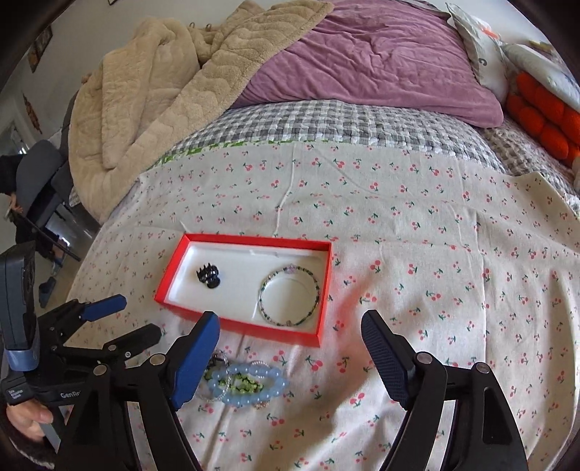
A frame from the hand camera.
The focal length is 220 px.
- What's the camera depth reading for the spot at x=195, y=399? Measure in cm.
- Approximately 19.5 centimetres.
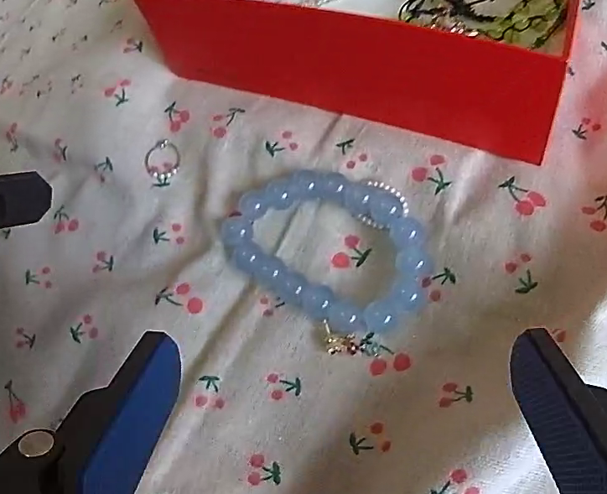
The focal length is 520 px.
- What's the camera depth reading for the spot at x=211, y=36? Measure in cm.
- Approximately 20.0 centimetres.
